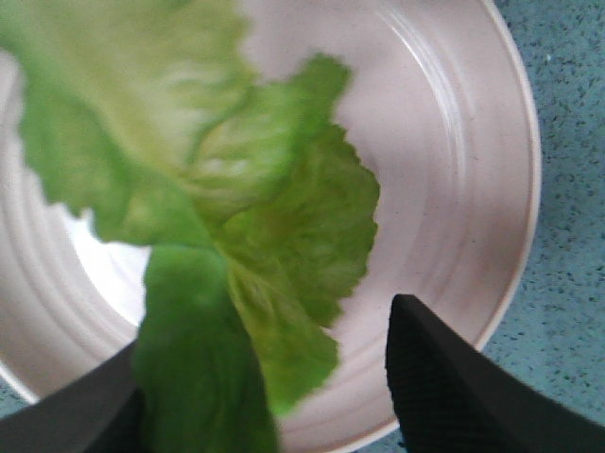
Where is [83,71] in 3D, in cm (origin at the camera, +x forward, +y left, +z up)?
(10.9, 5.0, 3.2)

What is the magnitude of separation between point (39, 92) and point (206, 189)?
4.0 centimetres

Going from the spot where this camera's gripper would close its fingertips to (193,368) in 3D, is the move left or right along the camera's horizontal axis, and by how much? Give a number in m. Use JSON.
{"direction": "left", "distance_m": 0.019}

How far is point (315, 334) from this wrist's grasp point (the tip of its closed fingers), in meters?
0.014

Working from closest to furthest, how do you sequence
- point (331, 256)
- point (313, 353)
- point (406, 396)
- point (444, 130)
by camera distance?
1. point (406, 396)
2. point (313, 353)
3. point (331, 256)
4. point (444, 130)

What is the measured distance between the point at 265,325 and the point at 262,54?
9.6 centimetres

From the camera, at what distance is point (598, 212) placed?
0.652 ft

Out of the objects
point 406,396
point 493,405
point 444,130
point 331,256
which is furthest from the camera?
point 444,130

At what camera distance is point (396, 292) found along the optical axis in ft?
0.591

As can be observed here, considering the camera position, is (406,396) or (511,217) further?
(511,217)

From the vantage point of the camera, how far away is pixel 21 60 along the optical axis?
110mm

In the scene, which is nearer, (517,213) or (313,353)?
(313,353)

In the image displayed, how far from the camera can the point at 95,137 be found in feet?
0.349

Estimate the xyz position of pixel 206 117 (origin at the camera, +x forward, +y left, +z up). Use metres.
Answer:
(0.113, 0.023, 0.023)

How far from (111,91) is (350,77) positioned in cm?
8.8

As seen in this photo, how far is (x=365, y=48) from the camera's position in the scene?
0.550 feet

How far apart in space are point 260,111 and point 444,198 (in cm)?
8.8

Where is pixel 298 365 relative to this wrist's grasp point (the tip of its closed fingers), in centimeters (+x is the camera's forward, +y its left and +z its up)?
(0.5, 0.1, -1.1)

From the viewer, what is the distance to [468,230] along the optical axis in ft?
0.562

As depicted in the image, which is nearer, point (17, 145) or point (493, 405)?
point (493, 405)

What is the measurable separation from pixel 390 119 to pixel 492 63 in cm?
3.8

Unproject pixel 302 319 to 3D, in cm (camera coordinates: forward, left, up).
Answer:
(13.4, 0.0, -3.1)

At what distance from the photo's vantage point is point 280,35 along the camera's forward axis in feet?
0.539

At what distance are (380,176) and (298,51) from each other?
55 mm

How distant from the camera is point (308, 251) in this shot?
0.142 meters

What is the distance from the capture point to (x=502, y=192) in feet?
0.546

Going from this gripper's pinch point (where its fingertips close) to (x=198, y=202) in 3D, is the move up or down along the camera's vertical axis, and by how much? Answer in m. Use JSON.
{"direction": "up", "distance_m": 0.032}
